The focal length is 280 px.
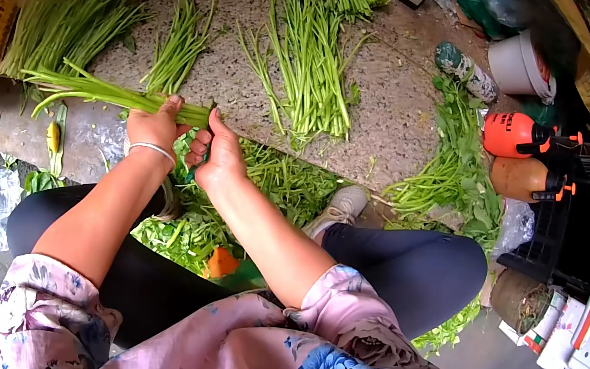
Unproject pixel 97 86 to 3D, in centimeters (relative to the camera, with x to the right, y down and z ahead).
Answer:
(-22.9, -12.5, 25.9)

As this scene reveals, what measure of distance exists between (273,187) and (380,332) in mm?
400

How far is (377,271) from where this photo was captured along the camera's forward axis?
1.545 ft

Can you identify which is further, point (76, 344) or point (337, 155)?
point (337, 155)

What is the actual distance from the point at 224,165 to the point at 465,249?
41.7 cm

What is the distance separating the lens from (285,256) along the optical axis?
0.313m

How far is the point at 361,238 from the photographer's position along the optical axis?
1.842ft

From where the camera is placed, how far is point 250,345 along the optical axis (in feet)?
0.769

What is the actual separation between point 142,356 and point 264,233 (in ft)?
0.630

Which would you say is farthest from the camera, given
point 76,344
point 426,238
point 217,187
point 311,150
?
point 311,150

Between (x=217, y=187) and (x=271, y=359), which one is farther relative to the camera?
(x=217, y=187)

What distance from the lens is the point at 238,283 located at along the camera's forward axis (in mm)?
517

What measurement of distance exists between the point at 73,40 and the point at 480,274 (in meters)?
0.875

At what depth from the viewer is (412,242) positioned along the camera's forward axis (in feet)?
1.500

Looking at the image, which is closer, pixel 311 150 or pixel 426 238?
pixel 426 238

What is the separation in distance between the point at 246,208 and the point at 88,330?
223 millimetres

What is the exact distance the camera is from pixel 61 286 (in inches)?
6.60

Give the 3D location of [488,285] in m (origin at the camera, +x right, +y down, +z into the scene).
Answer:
(0.945, 0.435, 1.025)

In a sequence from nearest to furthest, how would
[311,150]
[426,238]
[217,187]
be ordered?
1. [217,187]
2. [426,238]
3. [311,150]

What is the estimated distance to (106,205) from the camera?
0.735 ft

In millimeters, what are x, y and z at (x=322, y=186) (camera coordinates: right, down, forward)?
(71, 4, 715)

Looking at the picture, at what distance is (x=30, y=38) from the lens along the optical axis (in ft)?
1.011

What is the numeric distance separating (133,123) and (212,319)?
0.784 feet
